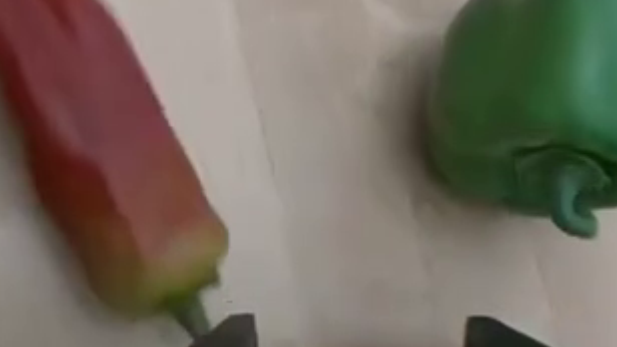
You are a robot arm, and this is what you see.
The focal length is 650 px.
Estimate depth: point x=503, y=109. 18.3 cm
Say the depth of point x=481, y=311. 22.3 cm
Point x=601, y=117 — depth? 17.2 cm
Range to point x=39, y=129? 15.2 cm
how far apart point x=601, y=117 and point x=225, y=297 11.5 cm
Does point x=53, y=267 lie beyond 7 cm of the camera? Yes
